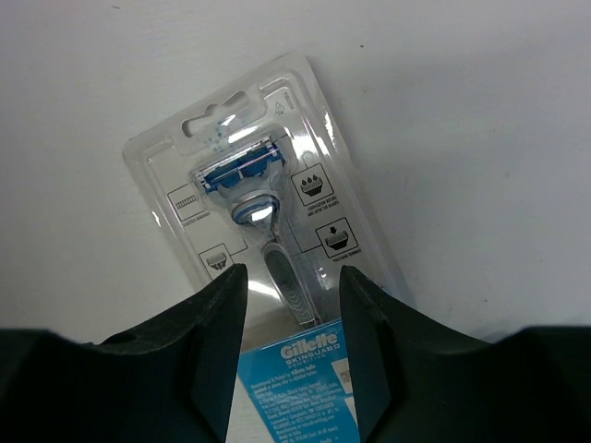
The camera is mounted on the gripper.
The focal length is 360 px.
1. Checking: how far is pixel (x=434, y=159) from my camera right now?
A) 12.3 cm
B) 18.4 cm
B) 18.4 cm
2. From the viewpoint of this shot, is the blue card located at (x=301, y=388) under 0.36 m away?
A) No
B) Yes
B) Yes
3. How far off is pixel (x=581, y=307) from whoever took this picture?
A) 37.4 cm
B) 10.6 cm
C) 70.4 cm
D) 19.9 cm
D) 19.9 cm
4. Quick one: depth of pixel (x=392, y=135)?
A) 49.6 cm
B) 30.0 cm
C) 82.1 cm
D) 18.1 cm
D) 18.1 cm
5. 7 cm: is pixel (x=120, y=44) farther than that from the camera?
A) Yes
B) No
A) Yes
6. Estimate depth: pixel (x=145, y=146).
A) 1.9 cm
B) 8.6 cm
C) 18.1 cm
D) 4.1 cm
C) 18.1 cm
